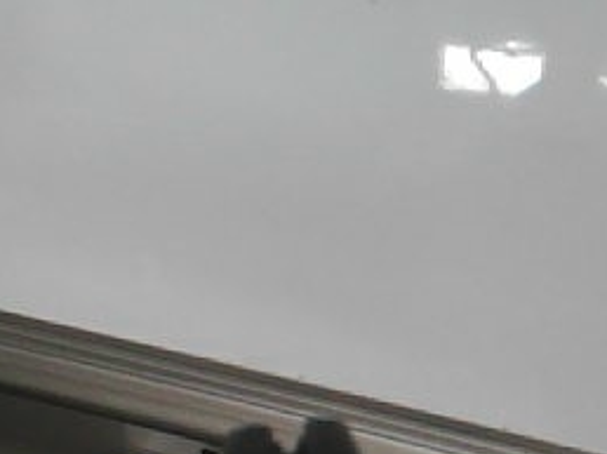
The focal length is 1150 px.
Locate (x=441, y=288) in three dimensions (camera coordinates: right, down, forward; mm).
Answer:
(31, 14, 264)

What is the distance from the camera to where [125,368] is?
28.5 cm

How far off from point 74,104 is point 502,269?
4.28 inches

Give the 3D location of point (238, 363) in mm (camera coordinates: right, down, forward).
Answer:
(-16, 33, 279)

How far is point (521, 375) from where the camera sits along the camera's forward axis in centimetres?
26.3

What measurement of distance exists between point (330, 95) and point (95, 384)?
0.306 ft

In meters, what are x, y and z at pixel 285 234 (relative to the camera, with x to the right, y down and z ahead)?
(-0.004, 0.002, 0.270)

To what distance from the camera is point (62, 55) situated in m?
0.275

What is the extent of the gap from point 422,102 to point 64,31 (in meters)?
0.087

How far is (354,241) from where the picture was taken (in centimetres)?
26.7

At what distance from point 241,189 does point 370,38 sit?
0.154 feet

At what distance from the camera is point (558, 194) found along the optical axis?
0.831 feet

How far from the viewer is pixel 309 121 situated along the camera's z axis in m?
0.264

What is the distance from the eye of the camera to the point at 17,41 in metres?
0.277

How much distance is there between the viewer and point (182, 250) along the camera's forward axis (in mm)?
277

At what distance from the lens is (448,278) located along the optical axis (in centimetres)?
26.3
